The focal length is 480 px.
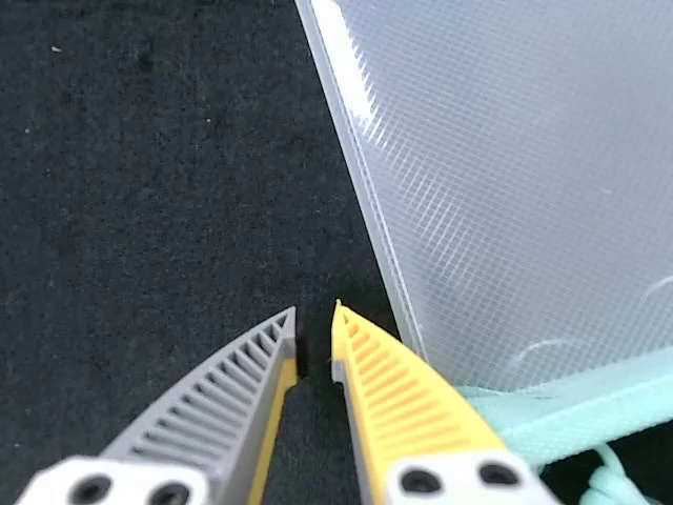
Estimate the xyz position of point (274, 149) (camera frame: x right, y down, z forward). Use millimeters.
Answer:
(-17, -33, 161)

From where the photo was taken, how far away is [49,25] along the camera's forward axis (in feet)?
0.570

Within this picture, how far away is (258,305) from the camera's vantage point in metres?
0.157

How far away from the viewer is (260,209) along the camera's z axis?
16.0cm

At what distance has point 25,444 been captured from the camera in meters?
0.160

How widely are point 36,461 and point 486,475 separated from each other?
150 mm

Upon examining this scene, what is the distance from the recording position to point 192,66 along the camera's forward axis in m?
0.167

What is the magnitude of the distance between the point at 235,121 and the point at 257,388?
98 millimetres

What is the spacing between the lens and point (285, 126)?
0.530 ft

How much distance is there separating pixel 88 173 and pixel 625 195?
17.5cm

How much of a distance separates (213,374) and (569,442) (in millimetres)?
86

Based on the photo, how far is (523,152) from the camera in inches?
6.03

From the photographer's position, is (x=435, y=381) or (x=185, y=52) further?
(x=185, y=52)

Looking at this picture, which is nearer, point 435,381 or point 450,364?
point 435,381

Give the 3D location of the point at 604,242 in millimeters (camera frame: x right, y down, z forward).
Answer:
(86, -1, 148)

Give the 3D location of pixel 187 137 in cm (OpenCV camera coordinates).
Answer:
(-4.7, -3.7, 16.4)

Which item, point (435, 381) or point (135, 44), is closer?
point (435, 381)

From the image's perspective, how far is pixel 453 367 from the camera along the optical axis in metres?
0.150

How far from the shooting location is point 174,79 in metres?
0.167

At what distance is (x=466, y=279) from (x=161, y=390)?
105 mm

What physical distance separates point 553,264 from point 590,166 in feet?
0.108
